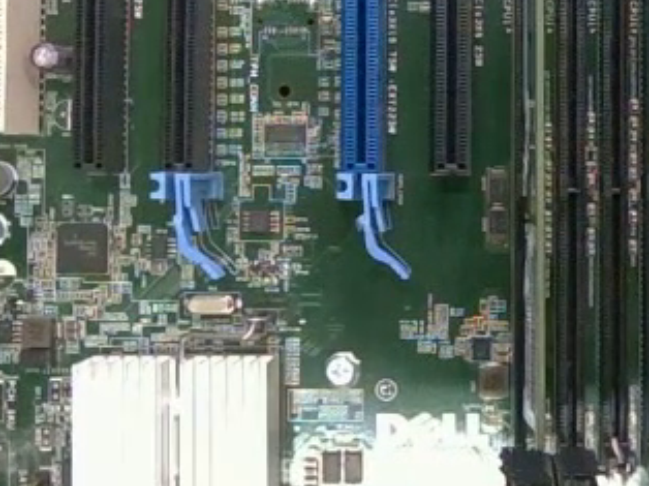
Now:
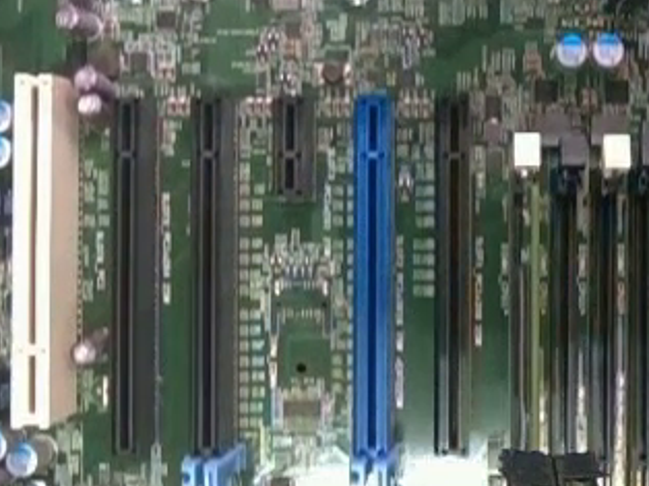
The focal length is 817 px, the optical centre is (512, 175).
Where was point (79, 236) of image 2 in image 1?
out of view
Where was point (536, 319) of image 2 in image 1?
[542, 37]
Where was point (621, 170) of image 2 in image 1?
out of view
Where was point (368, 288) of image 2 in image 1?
out of view
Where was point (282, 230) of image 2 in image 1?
out of view
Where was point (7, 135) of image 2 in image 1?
out of view
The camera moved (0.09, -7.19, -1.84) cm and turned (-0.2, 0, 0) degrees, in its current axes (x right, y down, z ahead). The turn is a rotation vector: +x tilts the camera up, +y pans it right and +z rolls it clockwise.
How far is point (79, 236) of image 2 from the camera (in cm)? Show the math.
Match in image 1: out of view, so can't triangulate
Depth ≈ 21.0 cm
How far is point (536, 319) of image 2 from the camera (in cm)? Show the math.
Match in image 1: (542, 37)
Lens distortion: small
With the camera's turn undone = (542, 37) rotated by (0.2, 0, 0) degrees = (542, 34)
Disparity in y = 34 - 319 = -285 px
Pixels from centre = 34 - 175 = -141 px
Depth = (focal length · move down - pixels from centre · move ahead) / disparity = (817 · (-7.19) - (-141) · (-1.84)) / (-285) = (-5874.23 - 259.44) / (-285) = -6133.67 / (-285) = 21.5 cm
